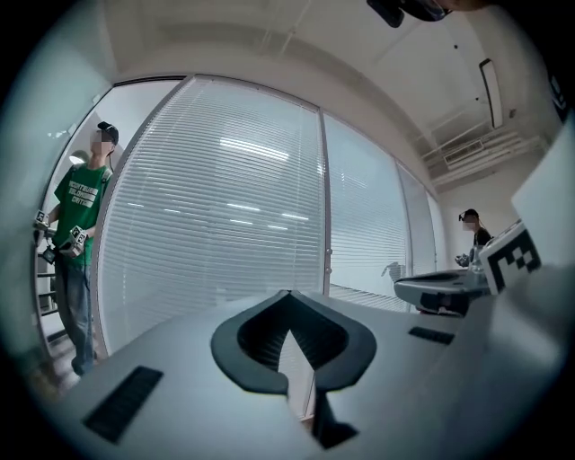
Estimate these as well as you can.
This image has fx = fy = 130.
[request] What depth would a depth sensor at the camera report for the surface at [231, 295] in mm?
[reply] Approx. 471 millimetres.
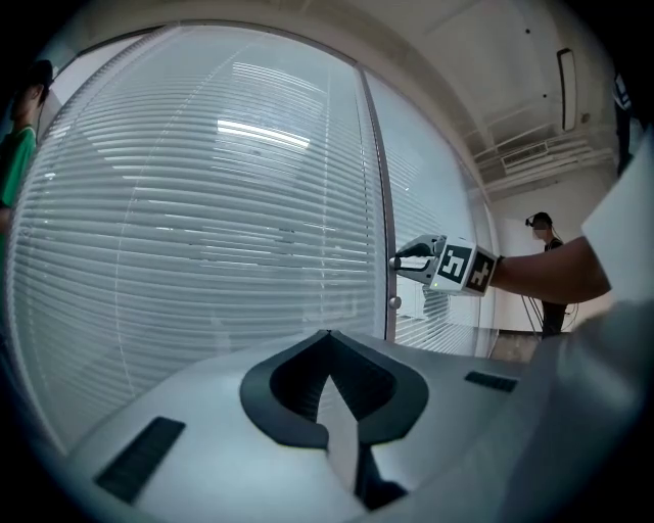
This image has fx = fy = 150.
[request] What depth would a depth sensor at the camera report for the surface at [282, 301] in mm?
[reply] Approx. 235 millimetres.
